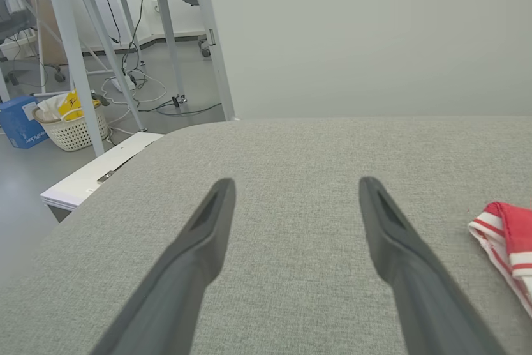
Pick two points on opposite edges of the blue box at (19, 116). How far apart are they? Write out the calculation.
Actual size ≈ 23.2 cm
Opposite edges: (11, 99), (34, 145)
Size in the image = √((34 − 11)² + (145 − 99)²) = 51 px
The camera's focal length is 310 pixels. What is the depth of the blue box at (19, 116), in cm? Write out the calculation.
Distance = focal length × actual size ÷ size in the image = 310 × 23.2 ÷ 51 = 141.0 cm
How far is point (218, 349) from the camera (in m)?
0.203
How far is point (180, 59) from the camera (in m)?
2.569
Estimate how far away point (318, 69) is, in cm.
68.2
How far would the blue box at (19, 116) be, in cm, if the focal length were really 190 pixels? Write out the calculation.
Distance = focal length × actual size ÷ size in the image = 190 × 23.2 ÷ 51 = 86.4 cm
